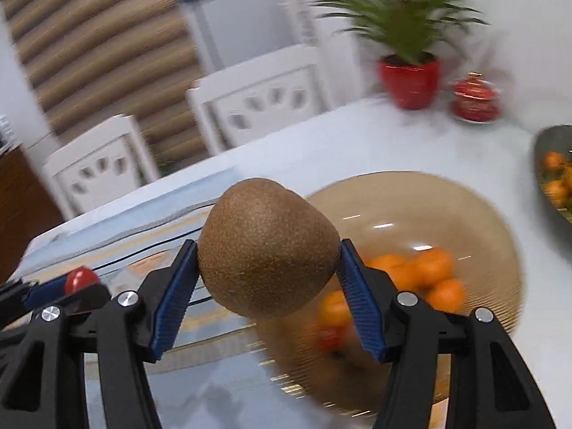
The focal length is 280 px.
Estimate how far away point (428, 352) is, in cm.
5.1
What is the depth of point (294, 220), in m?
0.097
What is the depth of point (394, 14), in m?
0.455
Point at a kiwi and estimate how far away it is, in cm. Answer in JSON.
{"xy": [267, 248], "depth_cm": 9.3}
